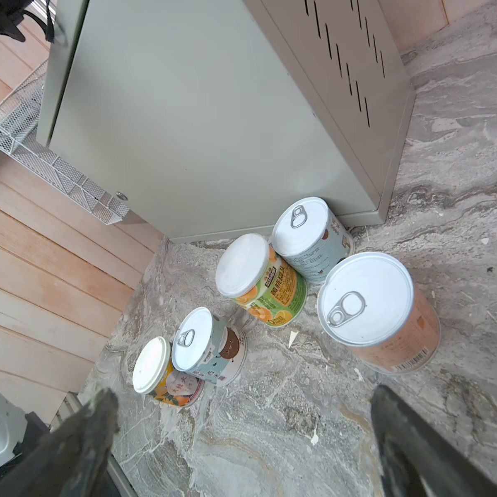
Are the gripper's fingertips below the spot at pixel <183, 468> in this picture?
no
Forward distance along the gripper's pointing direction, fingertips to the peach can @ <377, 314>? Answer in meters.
0.095
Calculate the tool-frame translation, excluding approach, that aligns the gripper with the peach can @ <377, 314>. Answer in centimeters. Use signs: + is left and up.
(-10.1, -4.6)
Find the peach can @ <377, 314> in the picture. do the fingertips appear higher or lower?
lower
